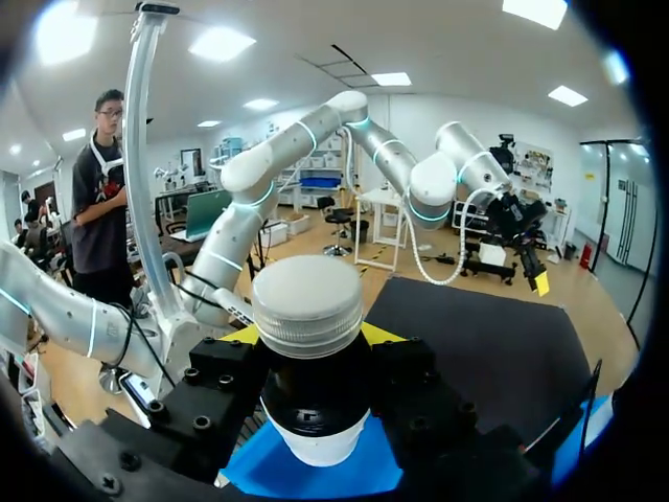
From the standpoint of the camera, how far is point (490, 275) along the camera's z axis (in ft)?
6.532

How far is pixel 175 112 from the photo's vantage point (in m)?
3.131

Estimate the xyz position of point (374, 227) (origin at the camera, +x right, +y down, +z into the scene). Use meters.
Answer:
(0.701, -0.226, 2.881)

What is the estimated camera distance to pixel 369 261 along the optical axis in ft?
7.819

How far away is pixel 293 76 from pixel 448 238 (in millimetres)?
3498

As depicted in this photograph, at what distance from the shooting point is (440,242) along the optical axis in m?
2.899

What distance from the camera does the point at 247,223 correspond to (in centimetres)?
52.5

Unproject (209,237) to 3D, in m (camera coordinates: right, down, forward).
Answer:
(-0.271, -0.016, 0.486)

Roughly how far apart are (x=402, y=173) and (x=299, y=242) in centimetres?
256.3

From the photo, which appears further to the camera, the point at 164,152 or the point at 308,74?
the point at 164,152

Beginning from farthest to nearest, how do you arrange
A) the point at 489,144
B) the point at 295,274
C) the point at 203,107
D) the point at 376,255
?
the point at 203,107 > the point at 489,144 > the point at 376,255 > the point at 295,274

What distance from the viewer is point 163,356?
304mm

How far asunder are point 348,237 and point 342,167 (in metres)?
1.759

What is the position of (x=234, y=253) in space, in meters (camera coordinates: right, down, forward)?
(-0.205, 0.022, 0.493)

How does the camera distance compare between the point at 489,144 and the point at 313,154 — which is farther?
the point at 313,154

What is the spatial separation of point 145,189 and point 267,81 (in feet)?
11.810

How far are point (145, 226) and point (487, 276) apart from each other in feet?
9.154

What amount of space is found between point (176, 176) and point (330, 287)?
566.5cm

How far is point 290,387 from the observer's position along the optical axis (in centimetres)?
8.2

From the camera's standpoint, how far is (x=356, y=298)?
0.081 metres

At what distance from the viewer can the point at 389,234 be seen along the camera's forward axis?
302.2 cm

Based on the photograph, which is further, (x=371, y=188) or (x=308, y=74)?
(x=371, y=188)

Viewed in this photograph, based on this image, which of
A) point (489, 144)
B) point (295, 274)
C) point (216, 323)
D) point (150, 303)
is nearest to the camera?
point (295, 274)
